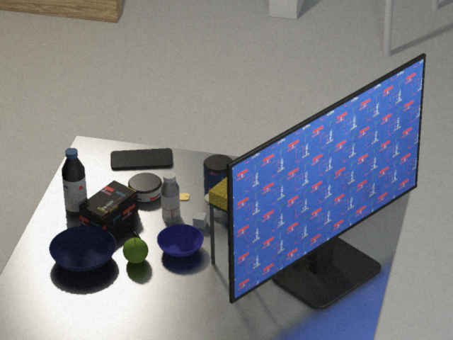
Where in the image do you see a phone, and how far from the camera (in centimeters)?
(141, 159), 403.9 centimeters

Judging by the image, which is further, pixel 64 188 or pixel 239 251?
pixel 64 188

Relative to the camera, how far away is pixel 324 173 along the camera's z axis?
137.19 inches

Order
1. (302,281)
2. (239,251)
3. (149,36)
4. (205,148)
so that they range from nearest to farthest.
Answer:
(239,251), (302,281), (205,148), (149,36)

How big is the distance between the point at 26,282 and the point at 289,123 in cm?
184.1

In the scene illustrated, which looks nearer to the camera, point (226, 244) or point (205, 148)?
point (226, 244)

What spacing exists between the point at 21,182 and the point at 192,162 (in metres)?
1.199

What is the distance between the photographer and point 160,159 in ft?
13.248

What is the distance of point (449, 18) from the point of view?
5860 mm

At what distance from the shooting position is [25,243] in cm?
378.5

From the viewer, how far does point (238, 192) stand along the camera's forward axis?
329.4cm

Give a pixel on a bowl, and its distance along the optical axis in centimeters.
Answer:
[180, 240], 377.8 centimeters

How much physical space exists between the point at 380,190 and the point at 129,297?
63.0cm

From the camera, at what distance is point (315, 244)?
11.748 feet

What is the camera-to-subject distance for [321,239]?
3.592 m

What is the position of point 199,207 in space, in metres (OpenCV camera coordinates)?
(-0.065, 0.091, 3.887)

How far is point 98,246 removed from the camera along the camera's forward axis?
3759 mm

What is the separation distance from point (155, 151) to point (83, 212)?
34.6 centimetres

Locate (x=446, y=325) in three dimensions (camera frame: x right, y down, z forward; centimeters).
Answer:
(62.5, 44.2, 450.8)
